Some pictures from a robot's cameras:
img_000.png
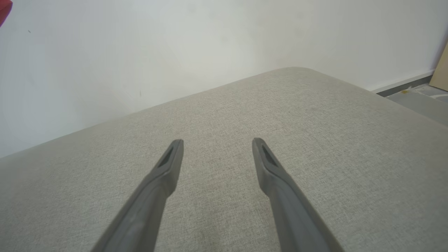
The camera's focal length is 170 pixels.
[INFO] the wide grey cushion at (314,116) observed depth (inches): 10
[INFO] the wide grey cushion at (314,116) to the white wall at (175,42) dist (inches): 18
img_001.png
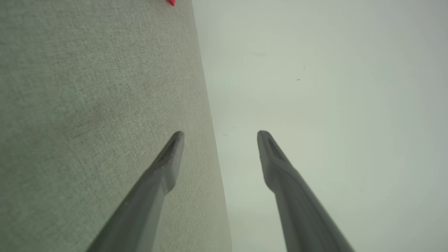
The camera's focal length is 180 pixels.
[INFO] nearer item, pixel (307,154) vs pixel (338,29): pixel (338,29)
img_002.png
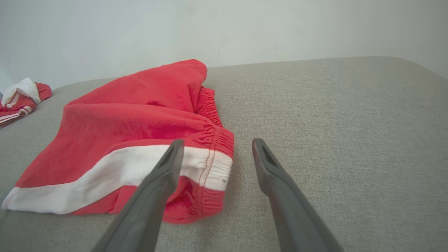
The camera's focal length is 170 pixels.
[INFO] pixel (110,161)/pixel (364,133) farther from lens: pixel (364,133)
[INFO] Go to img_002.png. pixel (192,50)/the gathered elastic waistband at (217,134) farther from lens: pixel (192,50)
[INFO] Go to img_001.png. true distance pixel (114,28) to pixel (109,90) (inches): 2
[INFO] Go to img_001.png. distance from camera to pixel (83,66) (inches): 5
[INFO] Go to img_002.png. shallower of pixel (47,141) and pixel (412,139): pixel (412,139)
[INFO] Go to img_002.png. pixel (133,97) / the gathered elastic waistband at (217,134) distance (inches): 5
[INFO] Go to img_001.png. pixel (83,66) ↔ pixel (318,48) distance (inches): 23
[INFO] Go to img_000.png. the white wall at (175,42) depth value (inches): 20
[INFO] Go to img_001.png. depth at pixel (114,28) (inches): 6
